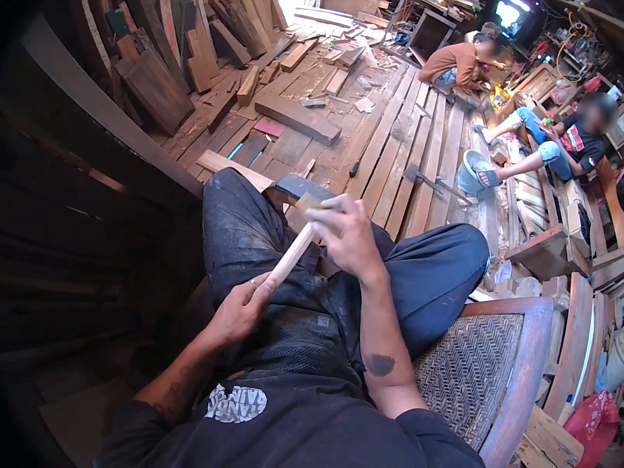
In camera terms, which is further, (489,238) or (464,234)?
(489,238)

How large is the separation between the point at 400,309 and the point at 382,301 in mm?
78

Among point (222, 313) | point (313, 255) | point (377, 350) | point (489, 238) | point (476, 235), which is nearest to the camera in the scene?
point (222, 313)

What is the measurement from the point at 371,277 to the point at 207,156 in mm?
1236

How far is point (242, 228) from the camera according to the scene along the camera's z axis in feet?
1.696

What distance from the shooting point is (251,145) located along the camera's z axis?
4.311 ft

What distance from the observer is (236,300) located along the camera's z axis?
1.100 feet

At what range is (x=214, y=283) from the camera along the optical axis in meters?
0.494

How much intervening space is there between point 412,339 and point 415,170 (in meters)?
1.070

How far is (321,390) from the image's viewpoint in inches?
10.74

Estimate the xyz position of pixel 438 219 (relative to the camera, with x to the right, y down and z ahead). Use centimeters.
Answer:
(69.2, -8.0, 118.9)

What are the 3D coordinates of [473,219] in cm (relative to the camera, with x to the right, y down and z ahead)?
(107.8, -9.4, 134.5)

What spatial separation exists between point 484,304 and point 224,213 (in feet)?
1.894

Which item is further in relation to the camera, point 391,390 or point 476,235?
point 476,235

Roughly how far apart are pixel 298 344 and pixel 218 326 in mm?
119

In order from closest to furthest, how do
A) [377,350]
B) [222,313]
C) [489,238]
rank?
[222,313] → [377,350] → [489,238]

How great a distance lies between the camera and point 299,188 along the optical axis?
20.03 inches

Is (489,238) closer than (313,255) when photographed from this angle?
No

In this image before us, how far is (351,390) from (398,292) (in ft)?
0.644

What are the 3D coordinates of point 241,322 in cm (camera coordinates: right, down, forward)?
(-10.3, 12.5, 31.8)

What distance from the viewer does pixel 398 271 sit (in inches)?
16.68

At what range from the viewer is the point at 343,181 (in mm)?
1137

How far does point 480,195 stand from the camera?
1.417m
